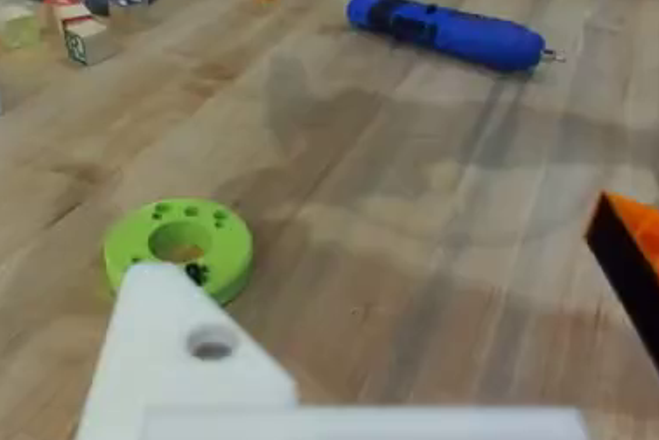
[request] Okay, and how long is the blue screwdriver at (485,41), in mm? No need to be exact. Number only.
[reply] 232
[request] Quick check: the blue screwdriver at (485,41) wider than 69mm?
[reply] no
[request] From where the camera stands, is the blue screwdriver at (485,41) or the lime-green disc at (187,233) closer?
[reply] lime-green disc
